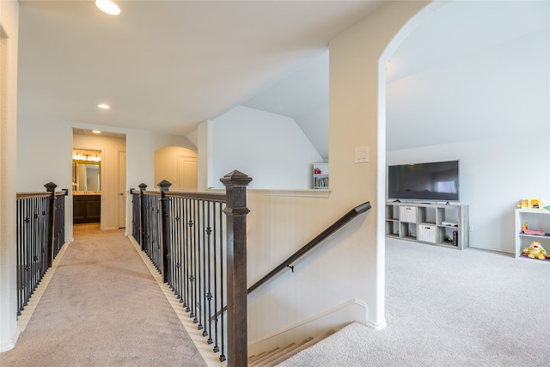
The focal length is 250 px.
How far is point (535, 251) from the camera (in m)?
3.480
